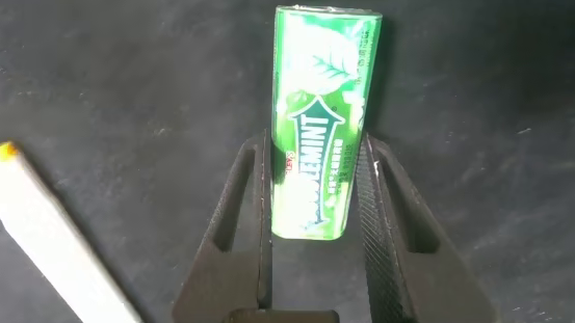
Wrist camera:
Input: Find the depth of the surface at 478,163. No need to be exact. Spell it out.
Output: thirteen centimetres
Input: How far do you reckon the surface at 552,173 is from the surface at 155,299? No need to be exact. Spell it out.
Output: nineteen centimetres
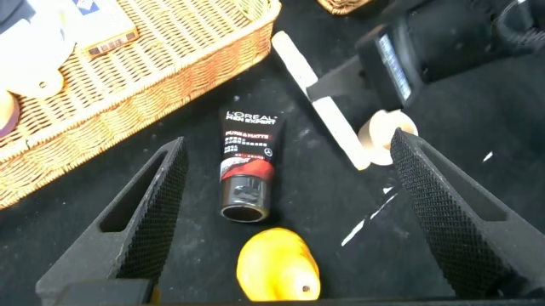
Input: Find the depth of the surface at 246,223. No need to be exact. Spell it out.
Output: twenty-eight centimetres
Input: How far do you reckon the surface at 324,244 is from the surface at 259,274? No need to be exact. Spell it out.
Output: nine centimetres
